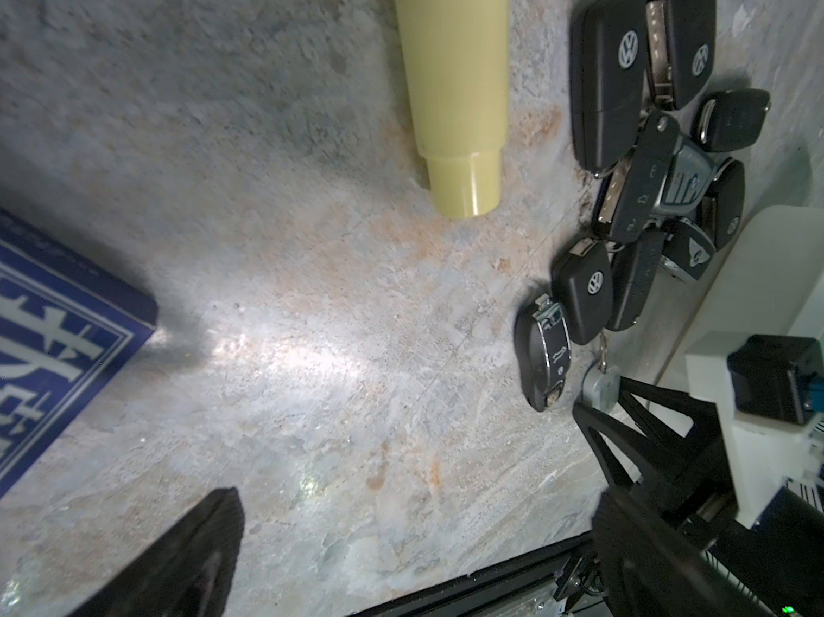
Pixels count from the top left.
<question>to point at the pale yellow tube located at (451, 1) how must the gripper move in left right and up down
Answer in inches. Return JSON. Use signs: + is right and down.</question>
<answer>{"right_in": 0.4, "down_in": -4.3}</answer>
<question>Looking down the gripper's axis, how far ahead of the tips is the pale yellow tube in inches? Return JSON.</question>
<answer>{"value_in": 2.0}</answer>
